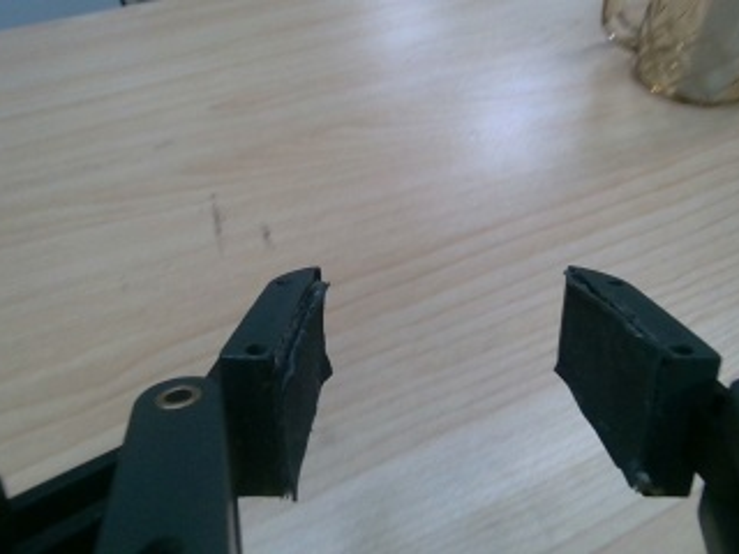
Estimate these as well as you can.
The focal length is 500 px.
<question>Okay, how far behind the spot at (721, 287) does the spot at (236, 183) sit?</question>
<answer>Subtracting the depth of the spot at (721, 287) from that of the spot at (236, 183) gives 2.6 inches.</answer>
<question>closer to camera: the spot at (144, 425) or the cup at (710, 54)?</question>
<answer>Between the cup at (710, 54) and the spot at (144, 425), the nearer to the camera turns out to be the spot at (144, 425).</answer>
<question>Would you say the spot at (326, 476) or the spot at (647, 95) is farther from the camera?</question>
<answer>Seen from the camera, of the spot at (326, 476) and the spot at (647, 95) the further one is the spot at (647, 95).</answer>
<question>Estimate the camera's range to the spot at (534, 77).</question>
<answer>Along the camera's viewing axis, the spot at (534, 77) is 11.8 inches out.</answer>
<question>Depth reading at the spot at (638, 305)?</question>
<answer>Seen from the camera, the spot at (638, 305) lies at a depth of 3.2 inches.</answer>
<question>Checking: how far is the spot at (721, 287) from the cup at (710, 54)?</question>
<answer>The 3D distance between the spot at (721, 287) and the cup at (710, 54) comes to 5.3 inches.</answer>
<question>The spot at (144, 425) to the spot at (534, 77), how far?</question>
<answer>In the real scene, the spot at (144, 425) and the spot at (534, 77) are separated by 11.9 inches, point to point.</answer>
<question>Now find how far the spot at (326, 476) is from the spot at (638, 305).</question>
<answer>The distance from the spot at (638, 305) to the spot at (326, 476) is 4.6 inches.</answer>
